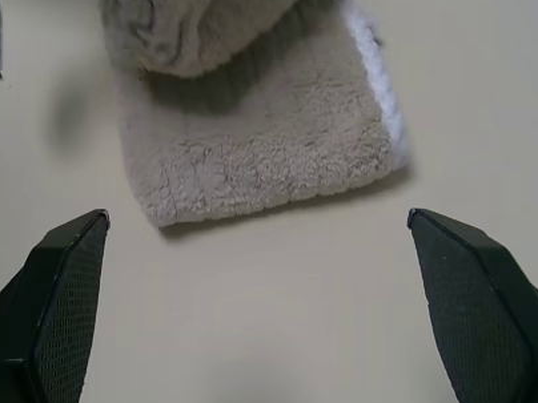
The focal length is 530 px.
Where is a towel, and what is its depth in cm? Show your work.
Position in the image: (259, 104)
Edge pixels: (114, 62), (365, 16)
Span in pixels = √((365 − 114)² + (62 − 16)²) = 255 px
True span ≈ 12.2 cm
Depth = focal length × true span ÷ span in pixels = 530 × 12.2 ÷ 255 = 25.4 cm
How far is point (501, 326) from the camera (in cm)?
8.4
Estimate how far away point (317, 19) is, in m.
0.249
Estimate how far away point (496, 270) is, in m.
0.092
